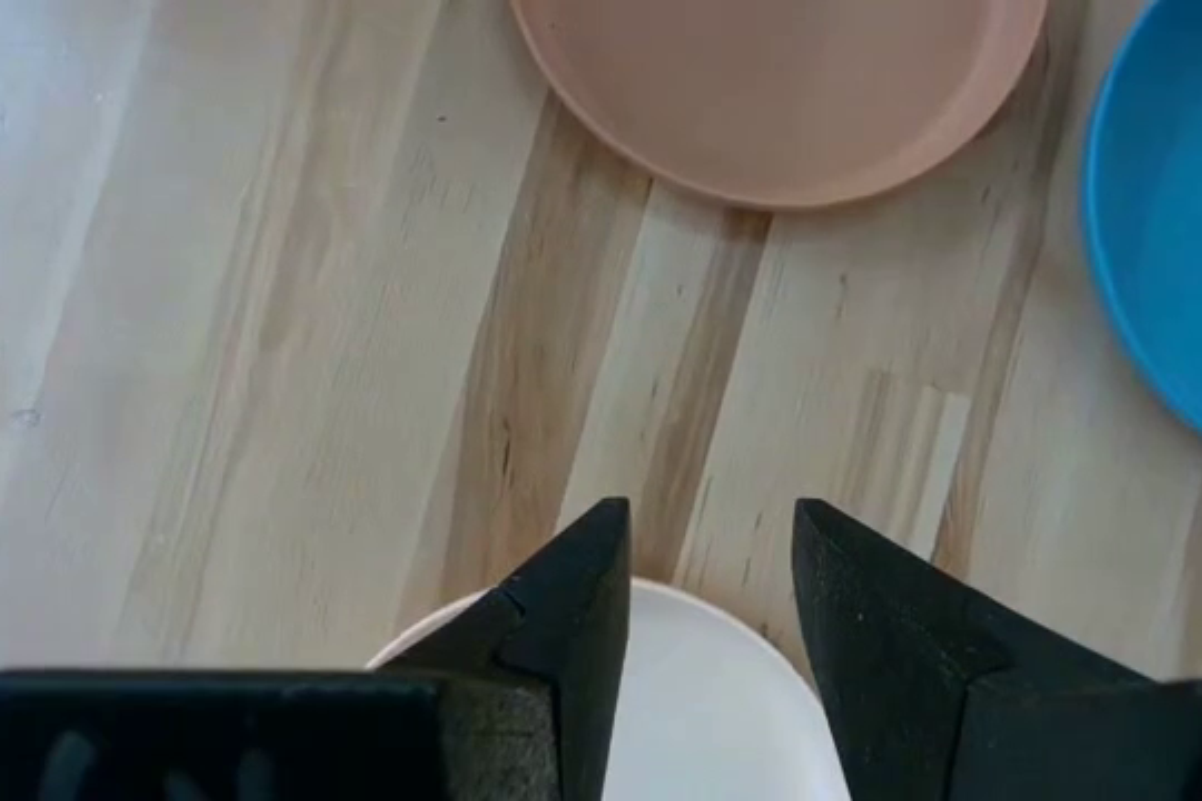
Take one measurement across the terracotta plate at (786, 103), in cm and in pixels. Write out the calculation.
Physical span ≈ 15.4 cm
Edges: (566, 104), (1000, 104)
Span in pixels = 1000 - 566 = 434 px
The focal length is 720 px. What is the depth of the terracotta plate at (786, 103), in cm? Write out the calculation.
Depth = focal length · physical span / span in pixels = 720 · 15.4 / 434 = 25.5 cm
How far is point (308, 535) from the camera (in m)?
0.243
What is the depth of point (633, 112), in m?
0.253
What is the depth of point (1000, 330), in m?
0.262
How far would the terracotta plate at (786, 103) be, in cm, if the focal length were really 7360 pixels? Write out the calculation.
Depth = focal length · physical span / span in pixels = 7360 · 15.4 / 434 = 261.2 cm
